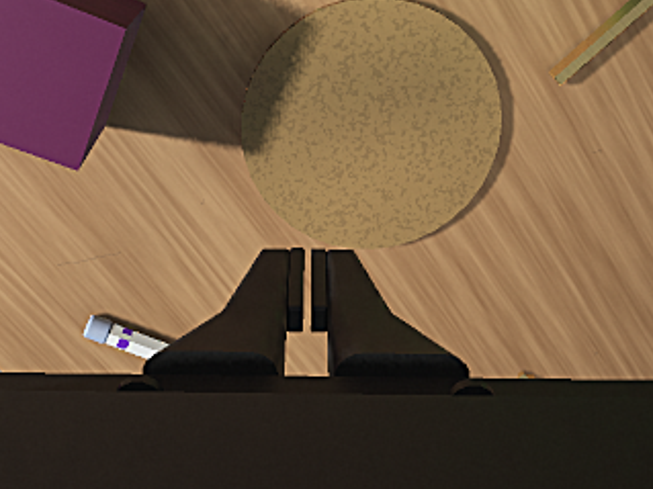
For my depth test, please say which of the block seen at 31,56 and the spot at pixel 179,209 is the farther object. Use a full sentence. Given the block seen at 31,56 and the spot at pixel 179,209, the farther one from the lens is the spot at pixel 179,209.
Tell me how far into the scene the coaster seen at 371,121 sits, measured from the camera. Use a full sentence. The z-distance from the camera to the coaster seen at 371,121 is 0.303 m.
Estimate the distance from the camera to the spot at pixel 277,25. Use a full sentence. In this image, the depth of the spot at pixel 277,25 is roughly 0.290 m.
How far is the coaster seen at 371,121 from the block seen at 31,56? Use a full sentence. Measured in 3D, the distance from the coaster seen at 371,121 to the block seen at 31,56 is 0.121 m.
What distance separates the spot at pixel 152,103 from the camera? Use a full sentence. The spot at pixel 152,103 sits 0.298 m from the camera.
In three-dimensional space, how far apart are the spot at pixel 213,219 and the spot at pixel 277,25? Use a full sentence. Measured point to point, the spot at pixel 213,219 and the spot at pixel 277,25 are 0.079 m apart.
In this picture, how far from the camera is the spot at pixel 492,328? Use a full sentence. From the lens, the spot at pixel 492,328 is about 0.349 m away.
